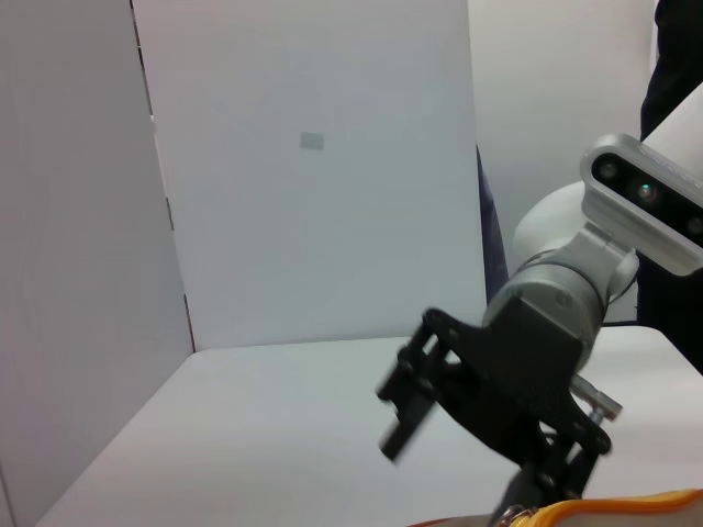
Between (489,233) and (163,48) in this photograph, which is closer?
(163,48)

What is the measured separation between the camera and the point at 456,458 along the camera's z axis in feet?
1.979

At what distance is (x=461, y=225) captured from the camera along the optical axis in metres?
0.878

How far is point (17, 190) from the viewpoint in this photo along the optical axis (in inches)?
23.43

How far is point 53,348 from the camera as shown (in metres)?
0.625

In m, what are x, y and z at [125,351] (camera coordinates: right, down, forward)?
(-0.246, 0.096, 0.759)

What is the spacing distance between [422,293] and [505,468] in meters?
0.353

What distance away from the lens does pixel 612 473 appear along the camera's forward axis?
1.828 ft

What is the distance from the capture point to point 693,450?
57.6 centimetres

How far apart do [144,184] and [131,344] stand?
0.678 feet

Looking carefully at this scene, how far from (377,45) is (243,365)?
443 mm

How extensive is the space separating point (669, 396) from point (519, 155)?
1.047m

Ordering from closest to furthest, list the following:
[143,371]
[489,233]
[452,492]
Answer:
1. [452,492]
2. [143,371]
3. [489,233]

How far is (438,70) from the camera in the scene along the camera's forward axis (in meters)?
0.835

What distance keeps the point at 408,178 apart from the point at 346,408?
31.7cm

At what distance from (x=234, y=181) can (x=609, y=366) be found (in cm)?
51.6

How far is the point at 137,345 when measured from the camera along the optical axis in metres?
0.788

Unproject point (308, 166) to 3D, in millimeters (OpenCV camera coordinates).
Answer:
(-48, -132, 880)

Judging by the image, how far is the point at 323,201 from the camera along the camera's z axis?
88.9cm

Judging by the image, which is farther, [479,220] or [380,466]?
[479,220]

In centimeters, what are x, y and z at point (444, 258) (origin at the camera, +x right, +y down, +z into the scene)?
(13.3, -1.1, 89.0)

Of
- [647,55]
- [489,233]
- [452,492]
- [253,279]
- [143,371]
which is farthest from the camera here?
[647,55]
